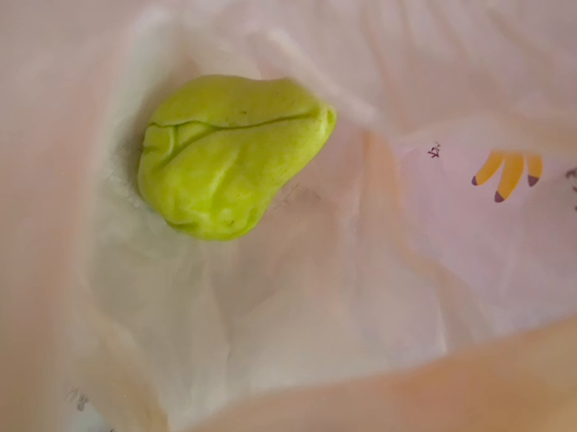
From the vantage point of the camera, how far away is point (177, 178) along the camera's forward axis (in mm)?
156

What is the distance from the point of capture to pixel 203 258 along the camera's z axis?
0.642ft

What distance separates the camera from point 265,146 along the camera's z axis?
164mm

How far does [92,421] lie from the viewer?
0.454 ft

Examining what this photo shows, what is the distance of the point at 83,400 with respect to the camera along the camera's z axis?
13.6 cm

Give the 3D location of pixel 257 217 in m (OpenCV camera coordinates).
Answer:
(-0.015, 0.001, 0.177)

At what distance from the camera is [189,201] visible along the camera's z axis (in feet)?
0.521

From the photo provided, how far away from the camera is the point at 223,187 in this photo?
0.162 metres

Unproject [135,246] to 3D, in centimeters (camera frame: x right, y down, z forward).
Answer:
(-6.7, 1.3, 16.9)

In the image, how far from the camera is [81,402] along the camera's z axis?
13.5cm

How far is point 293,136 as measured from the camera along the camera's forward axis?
0.165m
